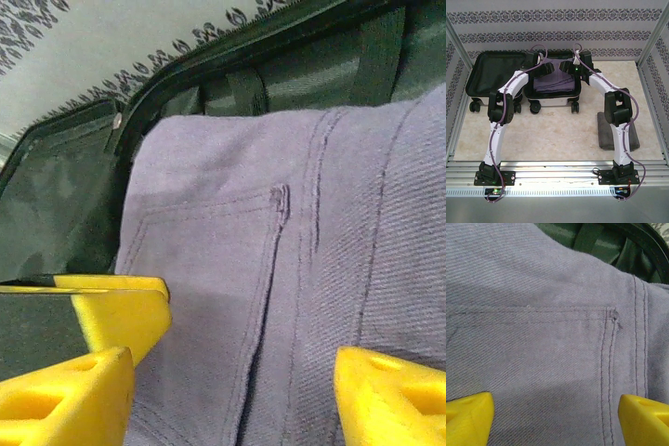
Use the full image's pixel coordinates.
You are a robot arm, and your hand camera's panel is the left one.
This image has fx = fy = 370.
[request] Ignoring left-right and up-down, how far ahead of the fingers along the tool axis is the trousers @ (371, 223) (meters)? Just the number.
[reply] 0.023
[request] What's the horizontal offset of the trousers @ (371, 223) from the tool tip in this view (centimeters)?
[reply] 3.8 to the right
